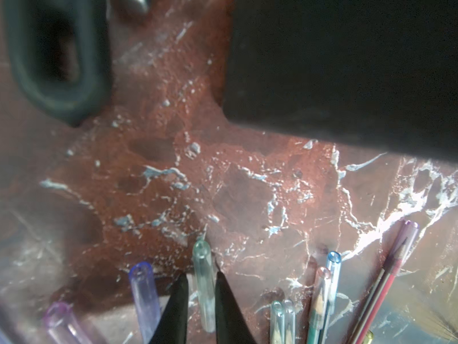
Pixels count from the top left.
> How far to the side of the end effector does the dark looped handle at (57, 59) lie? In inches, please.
left by 1.7 inches
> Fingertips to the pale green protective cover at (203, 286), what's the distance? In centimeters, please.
0.6 centimeters
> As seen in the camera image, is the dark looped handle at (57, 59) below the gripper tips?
no
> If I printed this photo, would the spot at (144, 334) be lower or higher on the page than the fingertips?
lower
